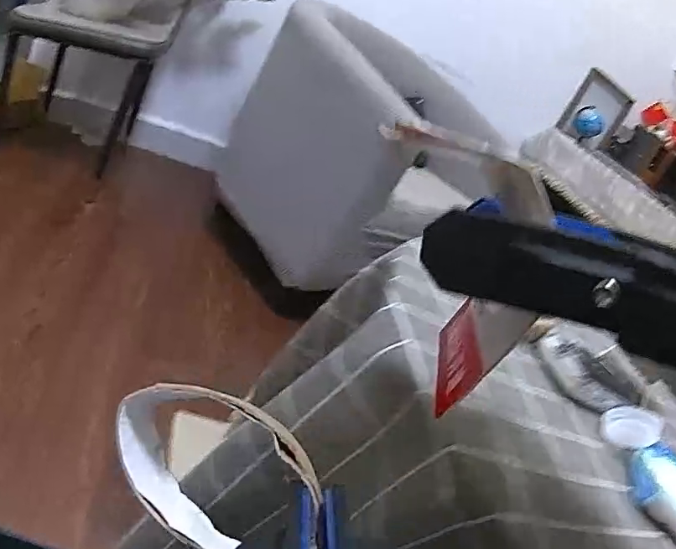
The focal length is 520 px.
### The spot at pixel (361, 477) vs the spot at pixel (161, 316): is the first one nearer the camera?
[1] Yes [2] No
1

### Measure the spot at pixel (205, 355) to the spot at pixel (161, 316), straight line.
[1] 129 mm [2] 75 mm [3] 43 mm [4] 222 mm
1

### Distance of the spot at pixel (174, 76) relative to the spot at pixel (201, 366)?
[1] 1057 mm [2] 750 mm [3] 532 mm [4] 1491 mm
1

### How far is the spot at pixel (201, 366) from where the picture was taken?
[1] 564 mm [2] 1502 mm [3] 920 mm [4] 2452 mm
3

### Which is farther from the spot the photo was taken from, the spot at pixel (267, 139) or the spot at pixel (521, 55)?
[1] the spot at pixel (267, 139) [2] the spot at pixel (521, 55)
2

### Compute the depth of the spot at pixel (205, 355) in camera coordinates.
[1] 951 mm [2] 439 mm
1

### The spot at pixel (174, 76) — depth?
[1] 936 mm [2] 1529 mm
2

### dist the spot at pixel (521, 55) to the spot at pixel (361, 477)?
[1] 5622 mm [2] 1743 mm [3] 3805 mm [4] 2575 mm
2

